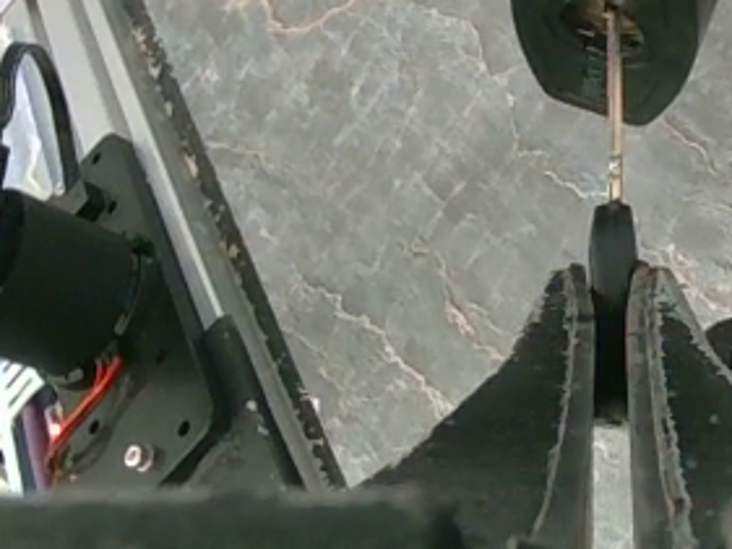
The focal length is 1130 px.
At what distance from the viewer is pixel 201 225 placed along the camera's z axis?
503 mm

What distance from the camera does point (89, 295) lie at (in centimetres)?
47.3

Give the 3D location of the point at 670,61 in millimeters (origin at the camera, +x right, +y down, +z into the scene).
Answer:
(46, -32, 164)

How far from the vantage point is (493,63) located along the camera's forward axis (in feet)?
1.360

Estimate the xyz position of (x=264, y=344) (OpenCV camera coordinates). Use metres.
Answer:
(-0.035, 0.025, 0.447)

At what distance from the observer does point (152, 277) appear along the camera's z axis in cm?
49.4

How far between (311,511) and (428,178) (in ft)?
1.259

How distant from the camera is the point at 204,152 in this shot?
20.82 inches

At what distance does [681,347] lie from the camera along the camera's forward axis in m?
0.107

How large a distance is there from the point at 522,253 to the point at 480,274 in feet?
0.057

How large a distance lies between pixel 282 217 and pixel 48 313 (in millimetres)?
92

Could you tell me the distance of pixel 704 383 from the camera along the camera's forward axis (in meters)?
0.098

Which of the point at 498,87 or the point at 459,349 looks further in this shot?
the point at 498,87

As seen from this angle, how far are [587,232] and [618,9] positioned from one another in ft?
0.663

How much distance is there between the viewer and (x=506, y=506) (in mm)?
74

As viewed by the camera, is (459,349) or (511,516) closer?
(511,516)
